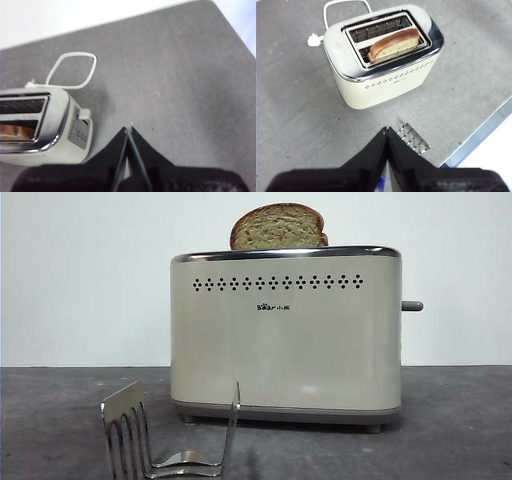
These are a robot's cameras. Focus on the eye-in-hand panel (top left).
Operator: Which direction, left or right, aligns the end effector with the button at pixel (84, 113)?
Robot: left
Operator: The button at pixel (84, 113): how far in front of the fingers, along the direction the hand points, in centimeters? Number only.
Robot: 26.7
